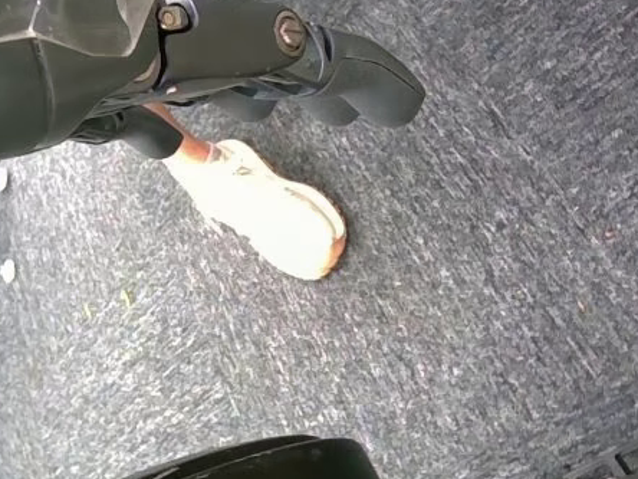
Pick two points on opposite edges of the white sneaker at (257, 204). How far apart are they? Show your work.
Physical size ≈ 8.8 cm
Edge pixels: (239, 233), (276, 175)
Size in the image = √((276 - 239)² + (233 - 175)²) = 69 px
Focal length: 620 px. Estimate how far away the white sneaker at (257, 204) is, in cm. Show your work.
Distance = focal length · physical size / size in the image = 620 · 8.8 / 69 = 79.1 cm
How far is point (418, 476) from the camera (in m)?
0.64
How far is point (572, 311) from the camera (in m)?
0.57
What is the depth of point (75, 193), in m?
1.15
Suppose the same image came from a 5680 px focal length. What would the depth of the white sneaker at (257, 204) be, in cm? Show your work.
Distance = focal length · physical size / size in the image = 5680 · 8.8 / 69 = 724.4 cm
